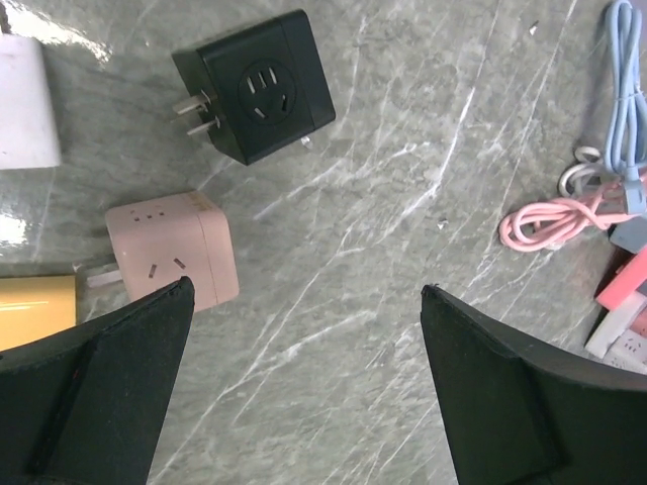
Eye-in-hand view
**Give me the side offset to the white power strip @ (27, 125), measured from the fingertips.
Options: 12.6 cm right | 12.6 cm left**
12.6 cm left

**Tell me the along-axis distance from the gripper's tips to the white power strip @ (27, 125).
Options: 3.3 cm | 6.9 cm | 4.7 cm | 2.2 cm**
6.9 cm

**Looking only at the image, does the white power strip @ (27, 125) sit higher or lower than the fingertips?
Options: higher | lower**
higher

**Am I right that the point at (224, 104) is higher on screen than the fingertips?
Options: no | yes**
yes

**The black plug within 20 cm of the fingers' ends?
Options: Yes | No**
Yes

